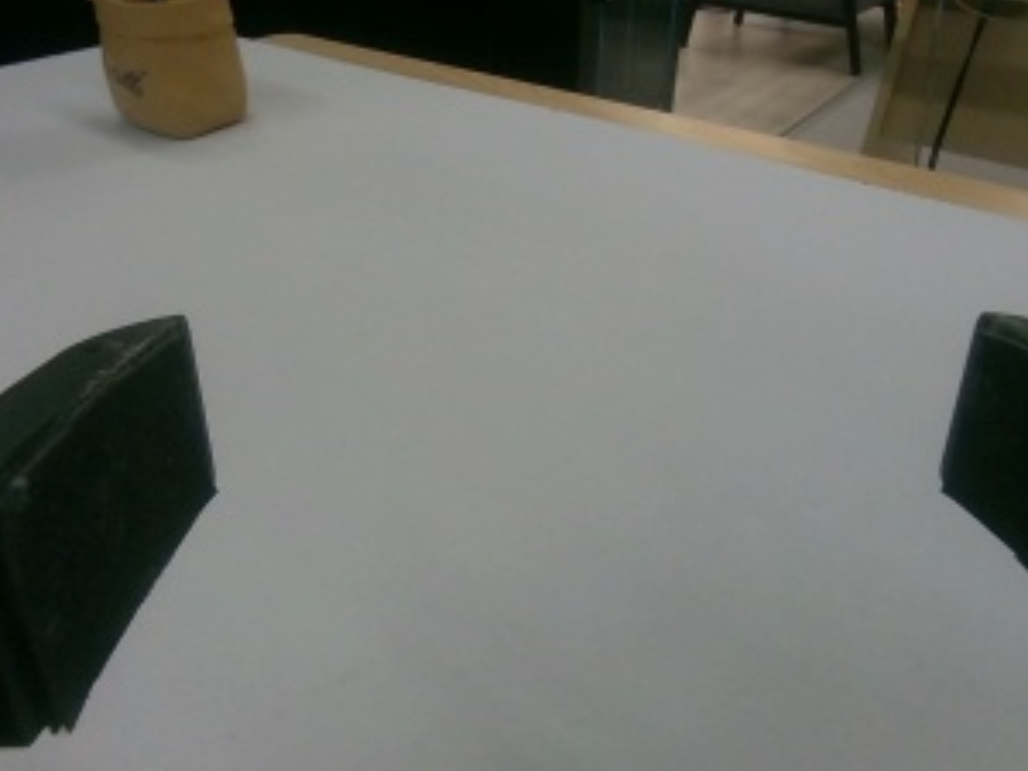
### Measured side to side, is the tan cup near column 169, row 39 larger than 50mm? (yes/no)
yes

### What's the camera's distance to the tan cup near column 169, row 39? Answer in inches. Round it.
The tan cup near column 169, row 39 sits about 16in away.

